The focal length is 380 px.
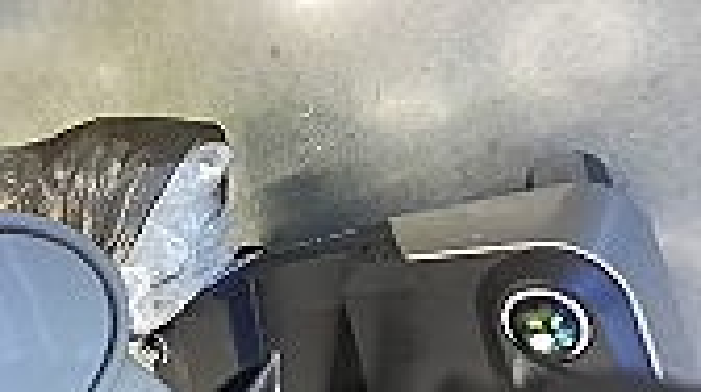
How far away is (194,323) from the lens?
0.526 metres

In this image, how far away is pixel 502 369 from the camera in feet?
0.927

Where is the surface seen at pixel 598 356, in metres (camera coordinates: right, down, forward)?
(0.162, 0.105, 0.244)

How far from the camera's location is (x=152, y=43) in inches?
33.02

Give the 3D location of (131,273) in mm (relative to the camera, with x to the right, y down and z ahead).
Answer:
(-242, 86, 418)

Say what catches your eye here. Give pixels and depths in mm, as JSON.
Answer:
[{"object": "trash bag", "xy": [89, 173], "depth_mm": 428}]

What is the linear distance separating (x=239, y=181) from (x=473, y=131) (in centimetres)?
48.4

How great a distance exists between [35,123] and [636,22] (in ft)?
5.204

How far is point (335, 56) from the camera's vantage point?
61.2cm

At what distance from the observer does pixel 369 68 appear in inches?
23.15

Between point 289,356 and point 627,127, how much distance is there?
0.491m

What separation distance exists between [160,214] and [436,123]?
386mm

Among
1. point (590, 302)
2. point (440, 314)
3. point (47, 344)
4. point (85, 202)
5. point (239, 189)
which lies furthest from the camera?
point (239, 189)

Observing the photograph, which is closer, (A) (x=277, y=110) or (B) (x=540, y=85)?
(B) (x=540, y=85)

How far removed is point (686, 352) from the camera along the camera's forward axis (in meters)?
0.288

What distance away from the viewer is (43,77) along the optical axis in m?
1.142

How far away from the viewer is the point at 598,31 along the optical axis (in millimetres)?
433

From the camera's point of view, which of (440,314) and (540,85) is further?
(540,85)
